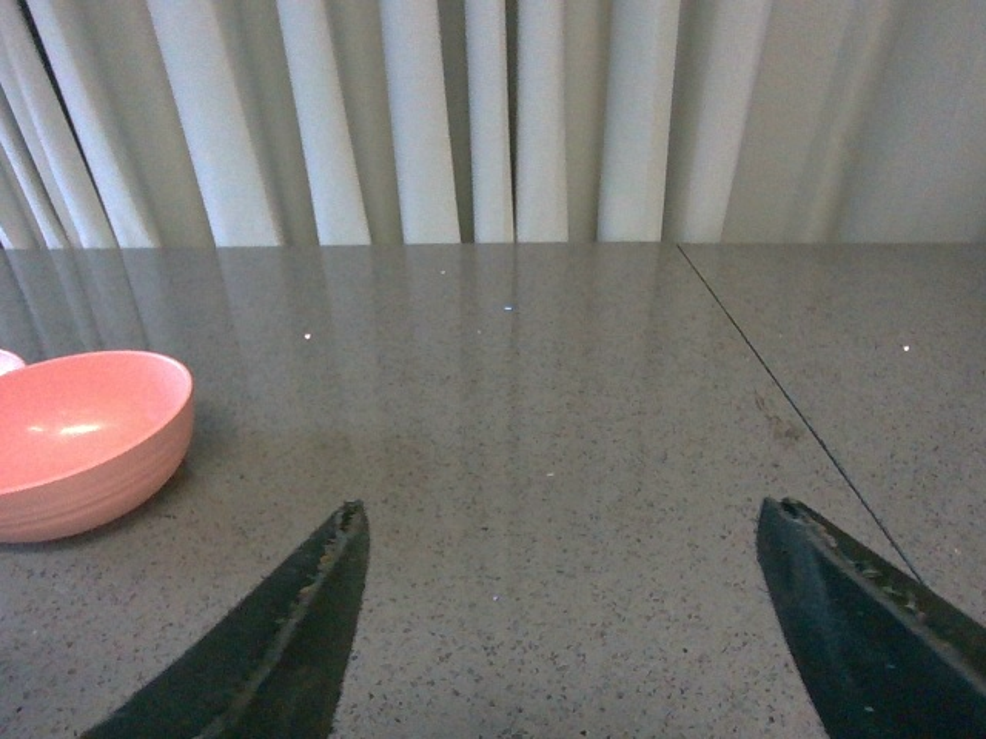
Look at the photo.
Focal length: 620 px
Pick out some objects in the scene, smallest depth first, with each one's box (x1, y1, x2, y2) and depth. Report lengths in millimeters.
pink bowl: [0, 351, 194, 542], 373 mm
pink bowl: [0, 349, 25, 374], 437 mm
white curtain: [0, 0, 986, 248], 668 mm

